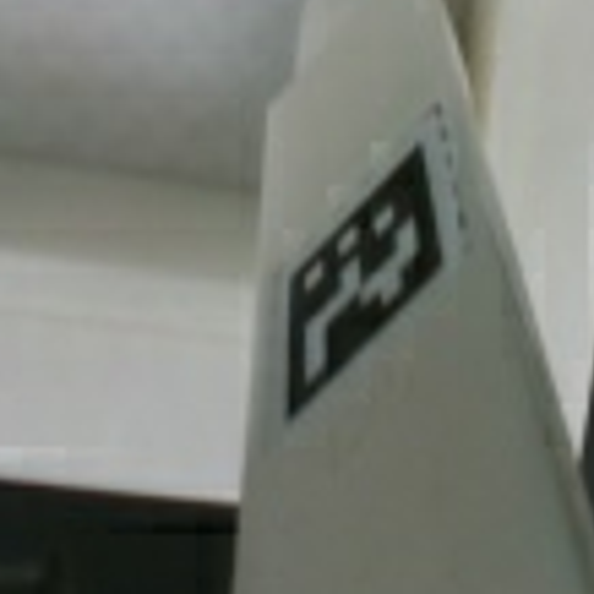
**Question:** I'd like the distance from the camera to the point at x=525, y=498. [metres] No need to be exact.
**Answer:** about 0.07 metres

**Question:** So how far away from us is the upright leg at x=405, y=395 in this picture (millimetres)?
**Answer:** about 85 millimetres

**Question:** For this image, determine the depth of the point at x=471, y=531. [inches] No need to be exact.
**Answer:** about 3 inches

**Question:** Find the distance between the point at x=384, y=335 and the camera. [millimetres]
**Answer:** about 93 millimetres

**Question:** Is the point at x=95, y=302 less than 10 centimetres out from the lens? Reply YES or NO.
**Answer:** NO

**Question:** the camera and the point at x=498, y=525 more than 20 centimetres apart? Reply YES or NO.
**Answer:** NO

